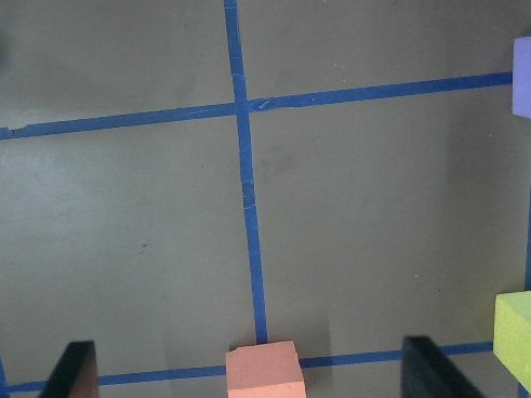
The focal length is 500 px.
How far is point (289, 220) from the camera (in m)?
0.423
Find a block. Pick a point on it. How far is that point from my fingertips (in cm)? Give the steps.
Where the fingertips would meet: at (245, 349), depth ≈ 16.0 cm
Block: at (263, 373), depth ≈ 40.9 cm
Ahead = object depth - fingertip depth = 40.9 - 16.0 = 24.9 cm
Right of the fingertips ≈ 3.3 cm
Down from the fingertips ≈ 10.9 cm
Total distance = √(ahead² + right² + down²) = √(24.9² + 3.3² + 10.9²) = 27.4 cm
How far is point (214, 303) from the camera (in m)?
0.444
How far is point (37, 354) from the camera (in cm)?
45.9
